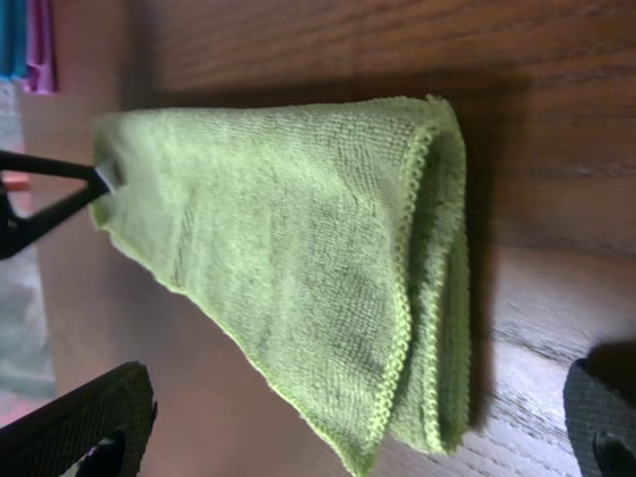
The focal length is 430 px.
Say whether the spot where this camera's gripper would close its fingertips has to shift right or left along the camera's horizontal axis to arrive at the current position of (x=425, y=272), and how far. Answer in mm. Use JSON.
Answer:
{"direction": "right", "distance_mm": 19}

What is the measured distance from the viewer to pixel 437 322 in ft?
0.35

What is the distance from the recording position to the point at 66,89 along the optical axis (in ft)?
1.55

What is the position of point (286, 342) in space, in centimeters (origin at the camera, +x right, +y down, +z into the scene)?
(-1.1, 3.7, 15.5)

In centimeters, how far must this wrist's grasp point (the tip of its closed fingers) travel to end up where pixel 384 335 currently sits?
2.6

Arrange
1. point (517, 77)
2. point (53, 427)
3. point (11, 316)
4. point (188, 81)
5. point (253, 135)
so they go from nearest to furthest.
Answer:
point (53, 427) < point (517, 77) < point (253, 135) < point (188, 81) < point (11, 316)

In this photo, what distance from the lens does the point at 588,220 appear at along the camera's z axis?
0.276ft

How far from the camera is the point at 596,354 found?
0.284 feet

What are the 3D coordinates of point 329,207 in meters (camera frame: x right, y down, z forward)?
(0.004, -0.010, 0.133)

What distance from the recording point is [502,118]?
97 mm

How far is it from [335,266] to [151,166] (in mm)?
158

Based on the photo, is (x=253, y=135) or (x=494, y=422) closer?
(x=494, y=422)

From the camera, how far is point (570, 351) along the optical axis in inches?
3.58

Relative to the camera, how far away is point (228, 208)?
0.19 m

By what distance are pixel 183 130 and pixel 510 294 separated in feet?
0.52

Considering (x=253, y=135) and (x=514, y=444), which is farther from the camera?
(x=253, y=135)

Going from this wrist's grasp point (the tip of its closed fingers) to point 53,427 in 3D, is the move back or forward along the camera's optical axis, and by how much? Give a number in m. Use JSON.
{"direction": "back", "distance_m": 0.025}

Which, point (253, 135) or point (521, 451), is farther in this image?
point (253, 135)

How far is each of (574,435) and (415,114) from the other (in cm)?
8.1

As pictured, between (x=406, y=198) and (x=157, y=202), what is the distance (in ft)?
0.61

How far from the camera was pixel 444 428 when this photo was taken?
111mm

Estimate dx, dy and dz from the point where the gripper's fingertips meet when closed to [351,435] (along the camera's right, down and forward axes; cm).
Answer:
(0.2, 2.4, 3.2)

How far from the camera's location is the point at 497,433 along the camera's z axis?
0.11 metres

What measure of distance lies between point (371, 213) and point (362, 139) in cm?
2.0

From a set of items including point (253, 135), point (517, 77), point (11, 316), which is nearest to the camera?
point (517, 77)

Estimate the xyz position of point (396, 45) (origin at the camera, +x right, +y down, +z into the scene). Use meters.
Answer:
(0.022, -0.054, 0.119)

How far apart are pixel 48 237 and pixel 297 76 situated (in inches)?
28.21
